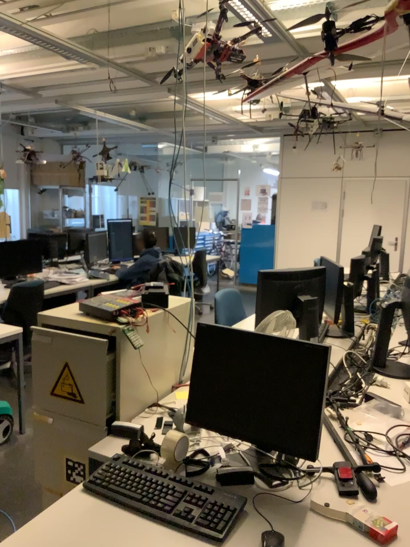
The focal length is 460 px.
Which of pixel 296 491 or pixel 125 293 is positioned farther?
pixel 125 293

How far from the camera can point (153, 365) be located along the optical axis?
1.97 metres

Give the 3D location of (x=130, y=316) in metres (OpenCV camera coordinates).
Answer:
(-0.29, 0.19, 1.82)

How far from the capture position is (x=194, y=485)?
4.28ft

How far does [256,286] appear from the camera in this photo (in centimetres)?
255

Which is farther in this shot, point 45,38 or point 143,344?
point 45,38

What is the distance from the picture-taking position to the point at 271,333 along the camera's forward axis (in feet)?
6.10

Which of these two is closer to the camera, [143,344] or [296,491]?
[296,491]

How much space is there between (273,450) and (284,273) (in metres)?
1.26

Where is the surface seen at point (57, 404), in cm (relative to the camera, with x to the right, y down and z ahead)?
(-57, 53, 179)

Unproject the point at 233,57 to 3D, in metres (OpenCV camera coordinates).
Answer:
(0.15, -1.10, 2.41)

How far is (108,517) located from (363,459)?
0.85 m

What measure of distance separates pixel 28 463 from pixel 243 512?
1947 mm

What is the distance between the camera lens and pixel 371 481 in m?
1.39

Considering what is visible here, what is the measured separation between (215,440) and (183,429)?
14 cm

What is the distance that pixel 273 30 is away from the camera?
1.38 m

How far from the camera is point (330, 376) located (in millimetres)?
2391

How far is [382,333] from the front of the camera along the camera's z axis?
8.16ft

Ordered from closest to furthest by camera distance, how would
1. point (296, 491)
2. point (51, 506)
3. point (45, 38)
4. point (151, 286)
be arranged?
1. point (51, 506)
2. point (296, 491)
3. point (151, 286)
4. point (45, 38)

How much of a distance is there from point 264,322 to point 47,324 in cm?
92

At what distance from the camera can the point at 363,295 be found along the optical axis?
3857 mm

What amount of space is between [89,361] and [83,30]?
3494mm

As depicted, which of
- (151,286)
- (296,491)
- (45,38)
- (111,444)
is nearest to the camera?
(296,491)
